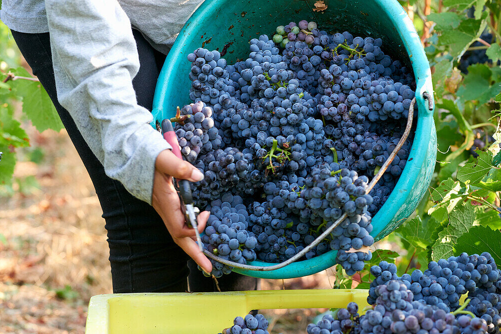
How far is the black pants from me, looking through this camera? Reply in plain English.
Somewhere near 40 in.
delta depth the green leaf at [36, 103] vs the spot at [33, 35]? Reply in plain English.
Roughly 18 in.
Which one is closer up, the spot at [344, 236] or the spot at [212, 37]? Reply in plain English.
The spot at [344, 236] is closer.
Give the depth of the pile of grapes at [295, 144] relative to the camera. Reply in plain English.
The depth is 38 in.
